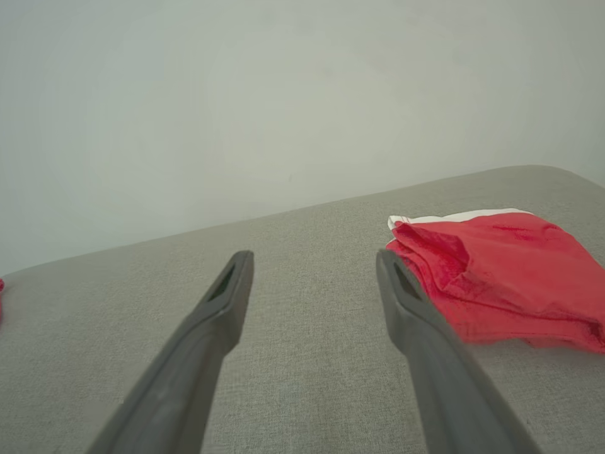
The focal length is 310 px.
Which one's further back, the spot at <170, 80> or the spot at <288, 230>?
Answer:
The spot at <170, 80>
In terms of depth, which comes first from the camera: the spot at <531, 112> or the spot at <104, 147>?
Answer:
The spot at <531, 112>
What's the camera's distance to the spot at <150, 75>?
Answer:
Approx. 542 millimeters
Tell me how far it is between the spot at <150, 75> and the spot at <21, 19>.
Answer:
Approx. 228 millimeters
Tell me the distance from the viewpoint to the spot at <331, 407>.
Answer:
Approx. 205 millimeters
